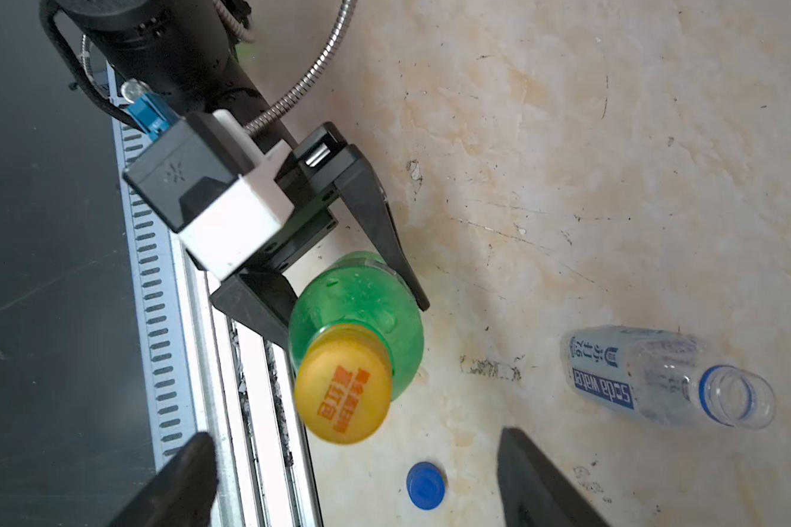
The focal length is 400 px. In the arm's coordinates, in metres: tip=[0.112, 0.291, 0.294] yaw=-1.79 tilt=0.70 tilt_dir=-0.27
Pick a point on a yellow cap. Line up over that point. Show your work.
Yellow cap: at (344, 391)
Going straight down, the gripper lands at: (356, 421)
Error right in the picture ≈ -0.004 m
Error up in the picture ≈ 0.010 m
Picture right, in the arm's axes = (cos(yaw), sin(yaw)) = (cos(-1.79), sin(-1.79)) = (-0.217, -0.976)
Picture up, in the arm's axes = (-sin(yaw), cos(yaw)) = (0.976, -0.217)
Move = error right × picture right + error up × picture up = -0.004 × (-0.217, -0.976) + 0.010 × (0.976, -0.217) = (0.011, 0.002) m
New position = tip + move = (0.112, 0.291) + (0.011, 0.002) = (0.123, 0.293) m
Distance to move = √(0.011² + 0.002²) = 0.011 m
Already lined up (within 0.02 m)? 0.011 < 0.02, so yes
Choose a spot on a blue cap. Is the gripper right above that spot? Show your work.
Blue cap: at (424, 486)
Going straight down, the gripper lands at: (356, 421)
Error right in the picture ≈ 0.066 m
Error up in the picture ≈ -0.090 m
Picture right, in the arm's axes = (cos(yaw), sin(yaw)) = (cos(-1.79), sin(-1.79)) = (-0.217, -0.976)
Picture up, in the arm's axes = (-sin(yaw), cos(yaw)) = (0.976, -0.217)
Move = error right × picture right + error up × picture up = 0.066 × (-0.217, -0.976) + (-0.090) × (0.976, -0.217) = (-0.102, -0.045) m
New position = tip + move = (0.112, 0.291) + (-0.102, -0.045) = (0.010, 0.246) m
Distance to move = √((-0.102)² + (-0.045)²) = 0.111 m
Lined up (within 0.02 m)? 0.111 ≥ 0.02, so no
